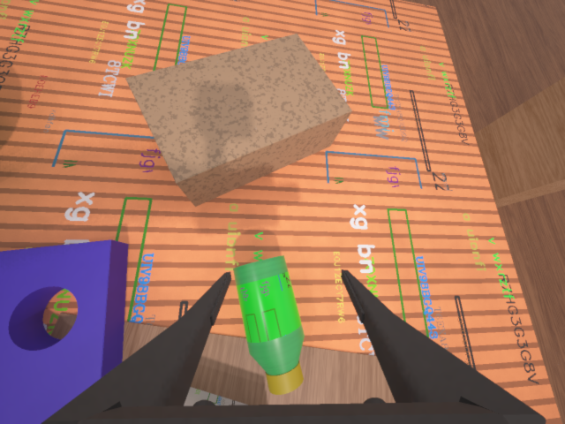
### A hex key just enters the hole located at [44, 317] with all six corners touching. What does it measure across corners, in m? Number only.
0.045

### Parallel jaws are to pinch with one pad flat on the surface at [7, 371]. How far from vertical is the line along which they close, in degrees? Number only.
0

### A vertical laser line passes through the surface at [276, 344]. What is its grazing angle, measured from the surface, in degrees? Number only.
86

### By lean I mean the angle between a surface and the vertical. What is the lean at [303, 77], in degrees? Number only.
90

